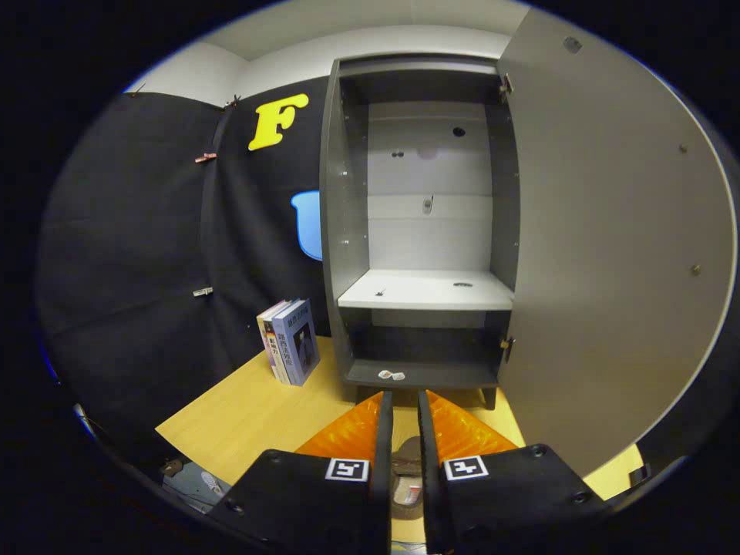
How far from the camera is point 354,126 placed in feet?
1.616

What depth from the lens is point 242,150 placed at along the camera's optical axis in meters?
0.843

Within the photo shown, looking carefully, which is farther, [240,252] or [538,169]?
[240,252]

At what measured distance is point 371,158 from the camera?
64.3 centimetres

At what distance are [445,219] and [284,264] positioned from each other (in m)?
0.591

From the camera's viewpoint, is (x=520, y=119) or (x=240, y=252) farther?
(x=240, y=252)

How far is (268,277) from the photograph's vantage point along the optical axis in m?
0.915

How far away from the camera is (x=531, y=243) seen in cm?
32.5

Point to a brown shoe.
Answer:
(408,471)

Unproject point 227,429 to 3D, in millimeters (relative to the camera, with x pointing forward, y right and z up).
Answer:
(404, -346, -385)

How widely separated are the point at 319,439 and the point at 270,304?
0.951m

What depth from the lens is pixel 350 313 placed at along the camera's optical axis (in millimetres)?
525

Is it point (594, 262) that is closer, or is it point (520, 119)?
point (594, 262)

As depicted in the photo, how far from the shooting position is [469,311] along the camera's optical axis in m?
0.659

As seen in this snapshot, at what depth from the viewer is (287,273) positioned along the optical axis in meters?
0.905

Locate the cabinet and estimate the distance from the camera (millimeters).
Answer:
[425,231], 668 millimeters

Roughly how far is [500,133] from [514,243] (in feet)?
1.002

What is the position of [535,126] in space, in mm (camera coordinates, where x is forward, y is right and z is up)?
(248, 231, 266)

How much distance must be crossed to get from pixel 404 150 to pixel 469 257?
392 mm
